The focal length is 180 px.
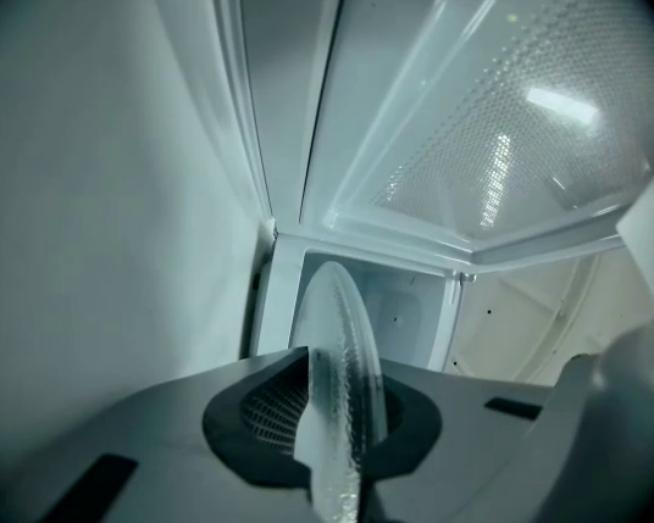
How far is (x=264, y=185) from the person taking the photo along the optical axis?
0.286 feet

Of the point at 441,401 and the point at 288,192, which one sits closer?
the point at 441,401

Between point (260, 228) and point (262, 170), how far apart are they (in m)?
0.11

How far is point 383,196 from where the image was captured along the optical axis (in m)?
0.10

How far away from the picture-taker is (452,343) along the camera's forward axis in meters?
0.20

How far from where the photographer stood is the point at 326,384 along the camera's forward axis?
0.310 ft

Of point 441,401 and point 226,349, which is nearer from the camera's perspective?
point 441,401

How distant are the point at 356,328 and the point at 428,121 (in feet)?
0.31

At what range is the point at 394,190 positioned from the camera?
93 millimetres

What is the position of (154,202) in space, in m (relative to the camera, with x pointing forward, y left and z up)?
(0.037, 0.047, 0.016)

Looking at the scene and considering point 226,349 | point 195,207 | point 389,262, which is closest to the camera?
point 195,207

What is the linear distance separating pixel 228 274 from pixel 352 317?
85 millimetres

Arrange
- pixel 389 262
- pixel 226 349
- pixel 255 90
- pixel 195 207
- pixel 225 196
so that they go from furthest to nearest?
pixel 389 262
pixel 226 349
pixel 225 196
pixel 195 207
pixel 255 90

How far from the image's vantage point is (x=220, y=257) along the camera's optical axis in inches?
3.78

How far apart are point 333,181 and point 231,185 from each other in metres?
0.06

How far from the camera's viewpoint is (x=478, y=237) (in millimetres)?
123

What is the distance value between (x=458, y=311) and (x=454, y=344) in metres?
0.04

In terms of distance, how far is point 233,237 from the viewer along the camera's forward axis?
0.11m

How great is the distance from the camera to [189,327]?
0.07 meters

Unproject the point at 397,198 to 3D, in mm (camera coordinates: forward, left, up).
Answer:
(99, -41, 36)

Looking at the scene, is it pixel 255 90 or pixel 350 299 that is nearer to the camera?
pixel 255 90

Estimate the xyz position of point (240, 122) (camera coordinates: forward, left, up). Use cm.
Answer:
(4.9, 2.9, 4.8)

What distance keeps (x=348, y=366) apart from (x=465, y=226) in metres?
0.12
